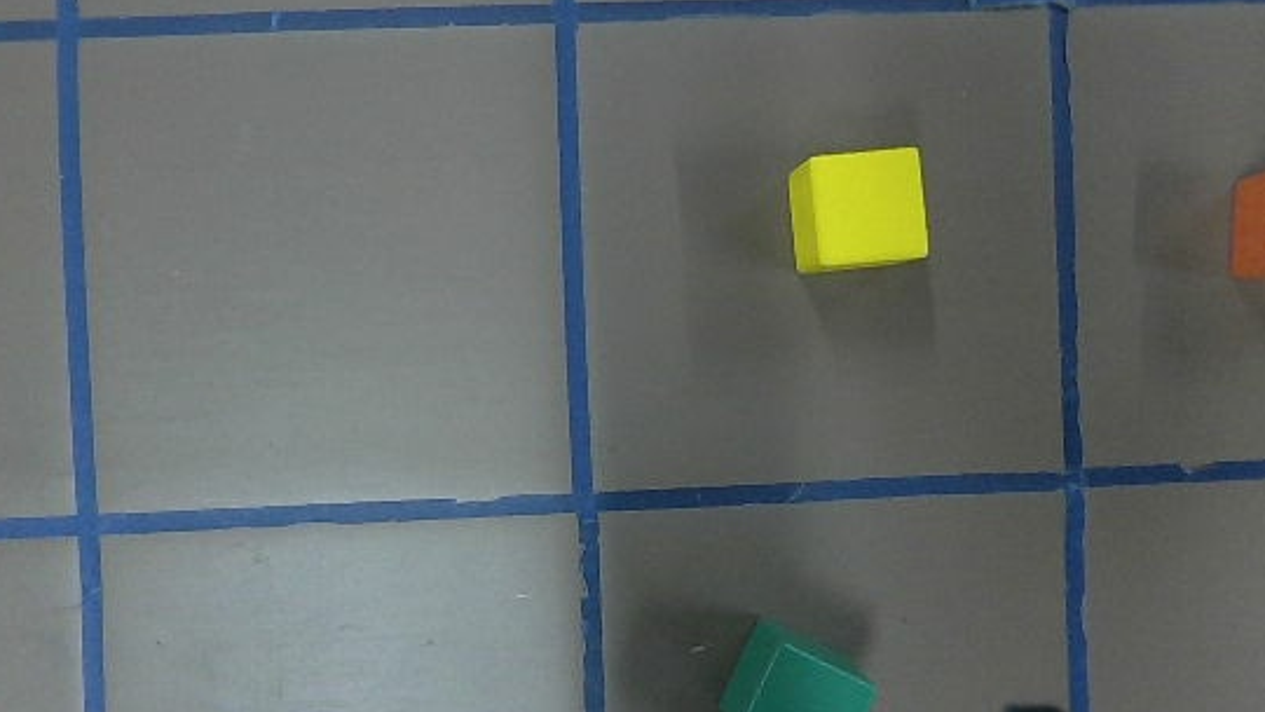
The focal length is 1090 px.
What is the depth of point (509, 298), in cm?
52.8
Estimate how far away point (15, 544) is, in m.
0.52
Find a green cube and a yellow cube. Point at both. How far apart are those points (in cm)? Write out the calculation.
Green cube: at (795, 706), depth ≈ 48.0 cm
Yellow cube: at (858, 202), depth ≈ 48.2 cm
Offset across the image ≈ 22.5 cm
Depth offset = 48.2 - 48.0 = 0.2 cm
Straight-line distance = sqrt(offset across the image^2 + depth offset^2) = sqrt(22.5^2 + 0.2^2) = 22.5 cm
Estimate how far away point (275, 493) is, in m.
0.52
